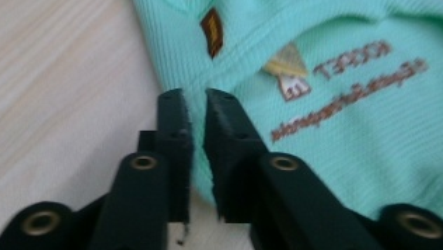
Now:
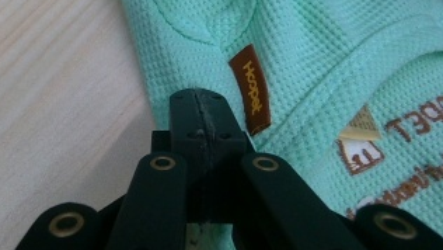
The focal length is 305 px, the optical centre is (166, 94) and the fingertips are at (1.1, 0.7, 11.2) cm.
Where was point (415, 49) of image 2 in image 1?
[332, 9]
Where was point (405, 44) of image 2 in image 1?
[325, 6]
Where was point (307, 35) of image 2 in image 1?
[253, 1]
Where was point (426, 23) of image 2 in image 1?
out of view
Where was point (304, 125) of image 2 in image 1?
[247, 51]
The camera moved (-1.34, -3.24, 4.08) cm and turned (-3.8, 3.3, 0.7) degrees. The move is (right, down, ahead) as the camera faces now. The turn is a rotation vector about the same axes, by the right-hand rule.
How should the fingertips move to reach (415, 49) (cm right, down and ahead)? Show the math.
Match in image 1: (332, 9)
Lens distortion: small
Corrected for the turn = (332, 9) rotated by (3.8, -3.3, -0.7) degrees = (312, -12)
Shift in x = 312 - 415 = -103 px
Pixels from centre = 312 - 166 = 146 px
Depth = (focal length × move right - pixels from centre × move ahead) / shift = (305 × (-1.34) - 146 × 4.08) / (-103) = (-408.7 - 595.68) / (-103) = -1004.38 / (-103) = 9.8 cm
Right of the camera = (x - centre x) × depth / focal length = (415 - 166) × 9.8 / 305 = 8.0 cm
Down from the camera = (y - centre y) × depth / focal length = (49 - 94) × 9.8 / 305 = -1.4 cm
From the fingertips = (right, down, depth) - fingertips = (8.0, -1.4, 9.8) - (1.1, 0.7, 11.2) = (6.9, -2.1, -1.4) cm
Is that point where the fingertips would close? no
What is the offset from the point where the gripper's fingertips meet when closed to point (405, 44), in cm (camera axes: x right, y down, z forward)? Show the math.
Match in image 1: (325, 6)
Lens distortion: small
Corrected for the turn = (325, 6) rotated by (3.8, -3.3, -0.7) degrees = (305, -15)
Shift in x = 305 - 405 = -100 px
Pixels from centre = 305 - 166 = 139 px
Depth = (focal length × move right - pixels from centre × move ahead) / shift = (305 × (-1.34) - 139 × 4.08) / (-100) = (-408.7 - 567.12) / (-100) = -975.82 / (-100) = 9.8 cm
Right of the camera ≈ 7.8 cm
Down from the camera ≈ -1.6 cm
From the fingertips = (right, down, depth) - fingertips = (7.8, -1.6, 9.8) - (1.1, 0.7, 11.2) = (6.7, -2.3, -1.4) cm
Is that point where the fingertips would close? no
